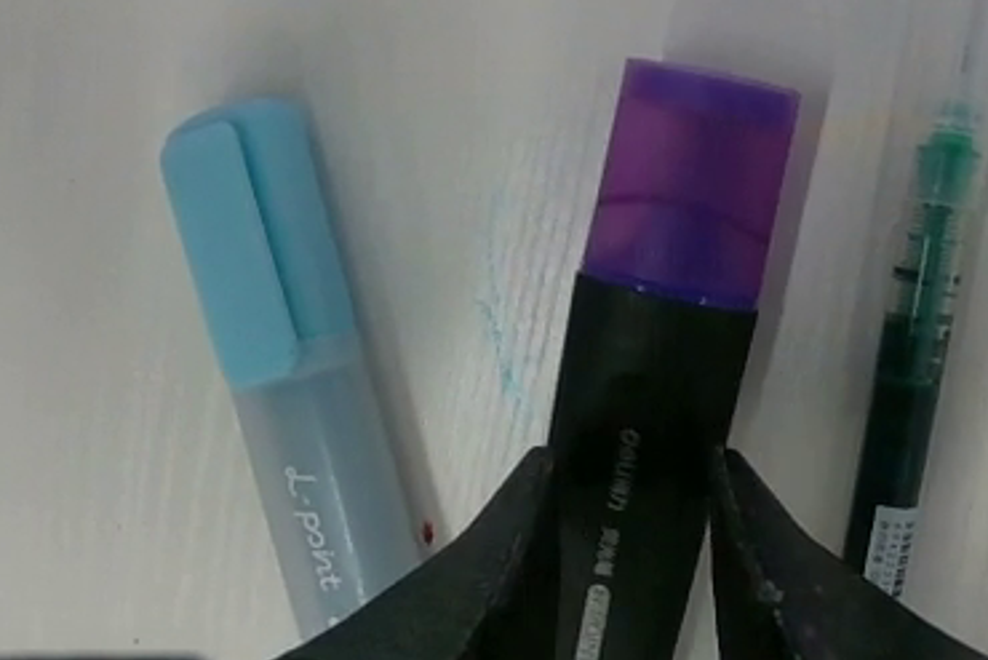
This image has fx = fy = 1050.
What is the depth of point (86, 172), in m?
0.19
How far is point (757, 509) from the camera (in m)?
0.12
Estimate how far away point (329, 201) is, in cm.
17.6
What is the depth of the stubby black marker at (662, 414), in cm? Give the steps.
Actual size ≈ 2.5 cm
Endpoints: (559, 394), (726, 428)
Apparent size = sqrt((726 - 559)^2 + (428 - 394)^2) = 170 px
Depth = focal length * actual size / apparent size = 1050 * 2.5 / 170 = 15.4 cm
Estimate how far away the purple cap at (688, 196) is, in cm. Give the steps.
Actual size ≈ 3.2 cm
Endpoints: (667, 294), (715, 75)
Apparent size = sqrt((715 - 667)^2 + (294 - 75)^2) = 224 px
Depth = focal length * actual size / apparent size = 1050 * 3.2 / 224 = 15.0 cm
